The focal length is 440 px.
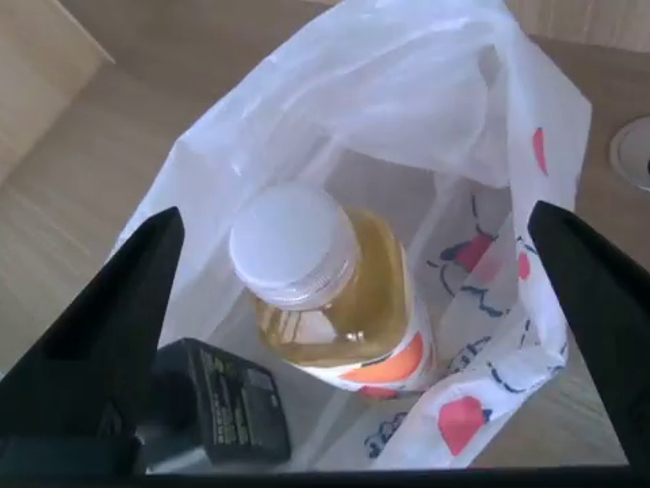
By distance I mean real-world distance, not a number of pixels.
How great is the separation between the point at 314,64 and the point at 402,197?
110mm

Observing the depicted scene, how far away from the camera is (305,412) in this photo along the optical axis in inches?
10.90

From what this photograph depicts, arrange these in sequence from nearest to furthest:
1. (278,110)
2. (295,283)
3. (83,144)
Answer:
(295,283)
(278,110)
(83,144)

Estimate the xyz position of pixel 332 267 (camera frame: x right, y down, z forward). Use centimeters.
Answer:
(0.3, 0.8, 15.3)

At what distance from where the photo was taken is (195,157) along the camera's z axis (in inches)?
9.79

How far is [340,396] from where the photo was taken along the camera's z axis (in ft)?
0.906

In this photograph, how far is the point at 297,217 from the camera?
158 millimetres

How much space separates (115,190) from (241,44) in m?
0.210

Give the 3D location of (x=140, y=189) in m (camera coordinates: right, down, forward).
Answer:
(-0.178, -0.053, 0.424)

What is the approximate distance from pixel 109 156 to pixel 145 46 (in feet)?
0.578

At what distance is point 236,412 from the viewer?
0.769 ft

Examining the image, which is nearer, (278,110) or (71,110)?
(278,110)

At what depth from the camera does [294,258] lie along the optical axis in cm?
15.2

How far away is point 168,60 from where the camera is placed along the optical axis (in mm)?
518

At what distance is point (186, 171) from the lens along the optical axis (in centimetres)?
24.9

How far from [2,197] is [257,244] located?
484 mm

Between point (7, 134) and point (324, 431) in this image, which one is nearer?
point (324, 431)

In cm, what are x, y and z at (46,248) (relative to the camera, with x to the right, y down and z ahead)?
(-27.1, 0.5, 42.5)

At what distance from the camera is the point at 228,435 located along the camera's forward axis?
0.718 feet

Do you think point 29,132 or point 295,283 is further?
point 29,132

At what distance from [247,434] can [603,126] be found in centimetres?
30.5

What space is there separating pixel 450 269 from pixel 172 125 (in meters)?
0.324

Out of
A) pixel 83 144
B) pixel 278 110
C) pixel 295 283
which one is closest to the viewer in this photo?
pixel 295 283
